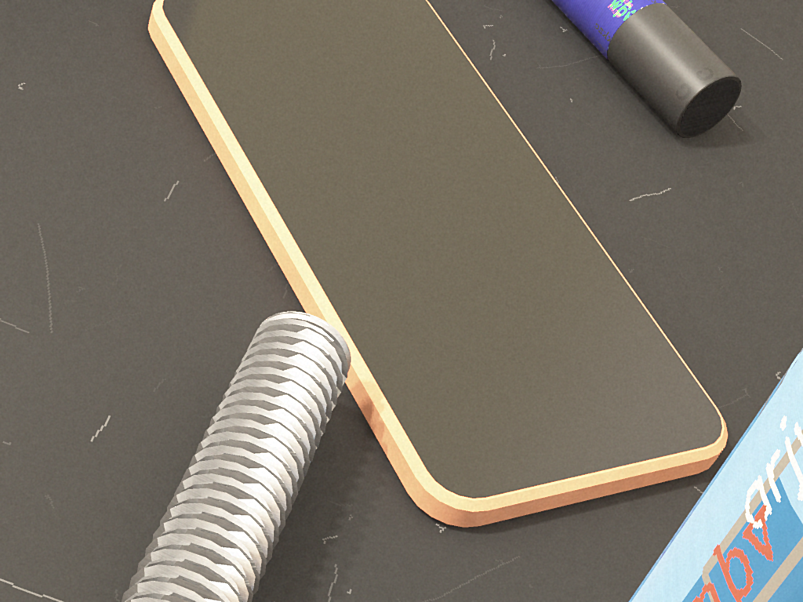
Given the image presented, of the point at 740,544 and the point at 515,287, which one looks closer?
the point at 740,544

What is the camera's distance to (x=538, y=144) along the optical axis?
42.9 cm

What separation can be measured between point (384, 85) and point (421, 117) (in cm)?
1.3

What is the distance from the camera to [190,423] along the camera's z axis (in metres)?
0.33

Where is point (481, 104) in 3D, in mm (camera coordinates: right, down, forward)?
(19, -48, 419)

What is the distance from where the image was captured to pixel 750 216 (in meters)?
0.43

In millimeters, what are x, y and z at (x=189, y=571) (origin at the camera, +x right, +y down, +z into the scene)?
(-34, 44, 278)

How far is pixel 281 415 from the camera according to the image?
0.31 metres

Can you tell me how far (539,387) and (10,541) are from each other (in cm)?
11.4

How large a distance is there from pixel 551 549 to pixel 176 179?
4.58 inches

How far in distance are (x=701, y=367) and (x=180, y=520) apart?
14.7 centimetres

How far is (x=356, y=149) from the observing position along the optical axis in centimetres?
39.3

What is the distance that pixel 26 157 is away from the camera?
0.37 meters

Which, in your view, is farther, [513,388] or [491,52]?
[491,52]

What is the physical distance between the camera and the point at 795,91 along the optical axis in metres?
0.48

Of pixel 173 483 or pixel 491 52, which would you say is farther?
pixel 491 52

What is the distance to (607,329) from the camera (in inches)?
14.80

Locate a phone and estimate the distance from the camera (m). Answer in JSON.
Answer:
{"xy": [437, 256], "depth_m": 0.375}
